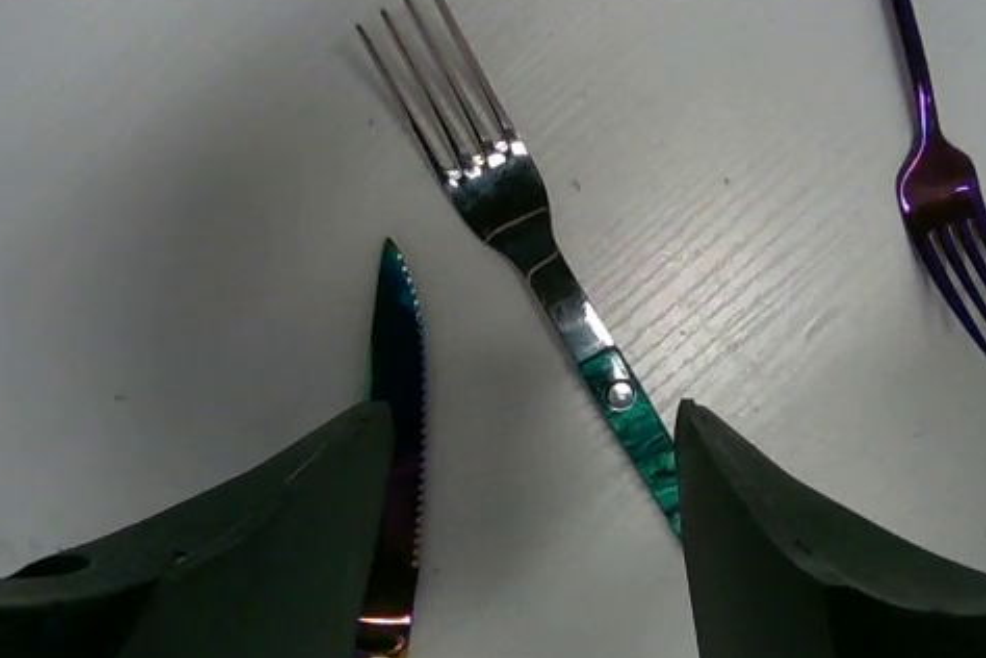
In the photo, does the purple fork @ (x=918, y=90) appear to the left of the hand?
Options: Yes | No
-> No
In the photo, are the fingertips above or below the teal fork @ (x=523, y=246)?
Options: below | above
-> below
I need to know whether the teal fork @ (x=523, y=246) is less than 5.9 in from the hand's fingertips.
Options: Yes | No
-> Yes
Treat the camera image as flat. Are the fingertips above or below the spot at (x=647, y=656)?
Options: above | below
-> above
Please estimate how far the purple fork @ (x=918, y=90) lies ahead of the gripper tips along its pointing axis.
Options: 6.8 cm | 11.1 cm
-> 11.1 cm
